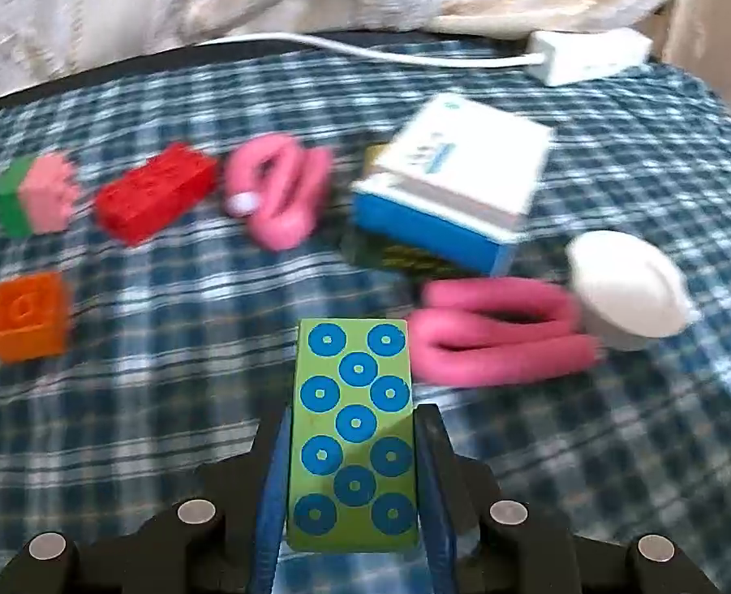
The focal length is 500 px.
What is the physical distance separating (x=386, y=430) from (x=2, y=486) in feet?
0.482

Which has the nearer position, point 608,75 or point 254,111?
point 254,111

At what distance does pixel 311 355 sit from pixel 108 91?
0.340 m

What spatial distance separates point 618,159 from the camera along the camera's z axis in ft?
1.040

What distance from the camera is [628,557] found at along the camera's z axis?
67 millimetres

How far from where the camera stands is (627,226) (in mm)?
266

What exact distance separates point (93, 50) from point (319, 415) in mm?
418

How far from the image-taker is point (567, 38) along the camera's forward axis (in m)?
0.370

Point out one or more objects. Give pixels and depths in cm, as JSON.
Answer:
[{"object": "white-and-blue box", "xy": [453, 183], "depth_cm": 19.2}, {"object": "green-and-pink brick", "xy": [36, 195], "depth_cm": 21.4}, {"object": "power strip", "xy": [587, 58], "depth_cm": 39.0}, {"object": "orange brick", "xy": [27, 317], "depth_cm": 17.1}, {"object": "red brick", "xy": [153, 195], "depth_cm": 22.7}, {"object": "white lid", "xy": [628, 285], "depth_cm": 20.8}]

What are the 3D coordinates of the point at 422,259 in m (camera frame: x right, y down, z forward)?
(0.025, -0.017, 0.219)

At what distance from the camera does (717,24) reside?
0.458 metres

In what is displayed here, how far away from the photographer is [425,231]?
18.7 centimetres

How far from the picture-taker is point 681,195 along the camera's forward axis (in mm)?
294

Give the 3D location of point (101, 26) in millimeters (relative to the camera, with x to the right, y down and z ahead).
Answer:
(-228, -234, 343)

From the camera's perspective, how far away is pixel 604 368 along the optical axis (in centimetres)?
19.9

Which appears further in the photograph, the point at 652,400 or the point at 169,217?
the point at 169,217

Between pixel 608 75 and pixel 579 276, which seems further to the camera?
pixel 608 75

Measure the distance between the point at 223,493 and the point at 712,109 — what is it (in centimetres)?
58.3
